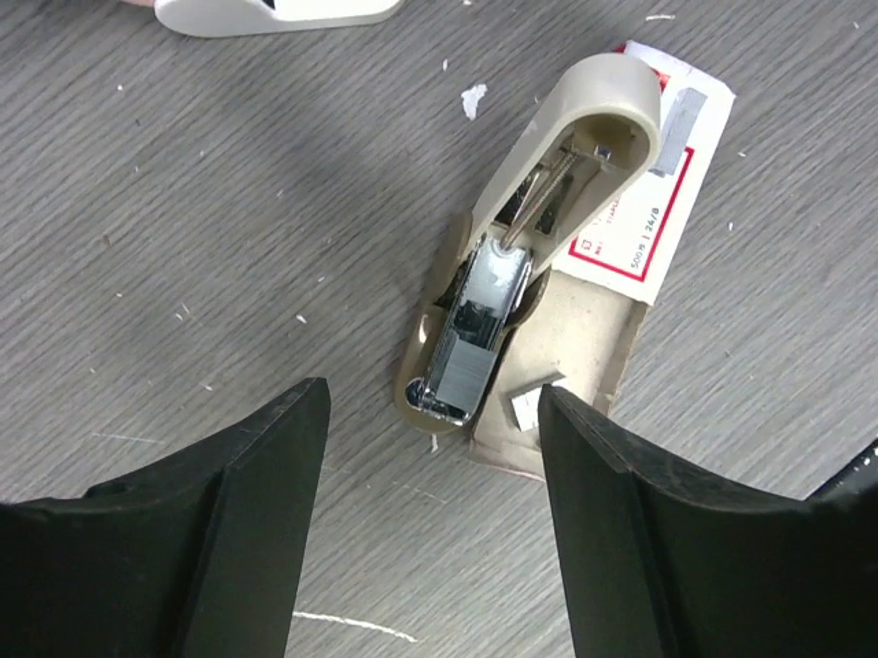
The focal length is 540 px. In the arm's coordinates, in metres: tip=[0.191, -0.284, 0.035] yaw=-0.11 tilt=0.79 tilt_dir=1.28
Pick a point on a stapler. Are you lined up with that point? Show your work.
Stapler: at (593, 137)
Spot straight below the gripper: (428, 389)
Gap right in the picture ≈ 0.025 m
Gap up in the picture ≈ 0.060 m
Picture right, in the arm's axes = (cos(yaw), sin(yaw)) = (cos(-0.11), sin(-0.11)) = (0.994, -0.110)
Picture up, in the arm's axes = (-sin(yaw), cos(yaw)) = (0.110, 0.994)
Move = gap right × picture right + gap up × picture up = 0.025 × (0.994, -0.110) + 0.060 × (0.110, 0.994) = (0.031, 0.057) m
Target = tip + move = (0.191, -0.284) + (0.031, 0.057) = (0.222, -0.227) m
Length of the move = √(0.031² + 0.057²) = 0.065 m
Lined up (within 0.02 m)? 0.065 ≥ 0.02, so no
